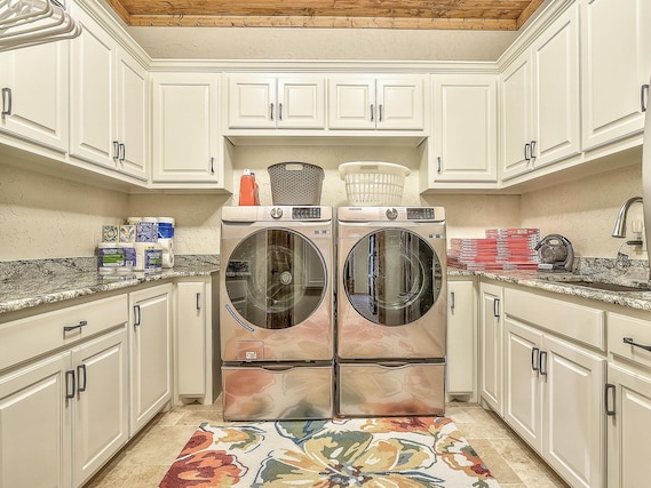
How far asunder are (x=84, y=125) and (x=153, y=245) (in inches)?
29.2

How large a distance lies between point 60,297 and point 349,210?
144 cm

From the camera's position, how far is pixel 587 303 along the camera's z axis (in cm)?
132

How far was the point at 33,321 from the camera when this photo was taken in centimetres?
121

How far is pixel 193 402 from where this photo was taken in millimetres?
2434

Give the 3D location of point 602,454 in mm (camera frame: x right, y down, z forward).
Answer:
(956, 726, 1237)

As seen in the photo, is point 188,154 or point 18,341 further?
point 188,154

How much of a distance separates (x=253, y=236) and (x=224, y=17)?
147cm

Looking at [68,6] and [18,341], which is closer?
[18,341]

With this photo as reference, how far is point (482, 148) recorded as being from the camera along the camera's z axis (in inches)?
100

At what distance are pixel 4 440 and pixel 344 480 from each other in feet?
4.10

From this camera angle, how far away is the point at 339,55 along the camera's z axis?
2.69 metres

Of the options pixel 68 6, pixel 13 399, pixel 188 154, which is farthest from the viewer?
pixel 188 154

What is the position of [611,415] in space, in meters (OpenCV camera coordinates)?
(0.96, 0.58, 1.21)

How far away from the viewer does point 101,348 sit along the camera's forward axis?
1571mm

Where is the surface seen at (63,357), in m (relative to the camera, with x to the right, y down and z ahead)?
(-0.94, 0.41, 1.35)

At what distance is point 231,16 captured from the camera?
7.91ft

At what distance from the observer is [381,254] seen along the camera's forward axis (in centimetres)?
221

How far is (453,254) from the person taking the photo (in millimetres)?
2727

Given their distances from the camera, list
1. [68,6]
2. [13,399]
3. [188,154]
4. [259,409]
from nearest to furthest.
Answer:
1. [13,399]
2. [68,6]
3. [259,409]
4. [188,154]

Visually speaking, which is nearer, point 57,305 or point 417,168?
point 57,305

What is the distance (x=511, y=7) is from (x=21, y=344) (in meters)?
3.04

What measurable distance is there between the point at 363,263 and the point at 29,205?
5.88 feet
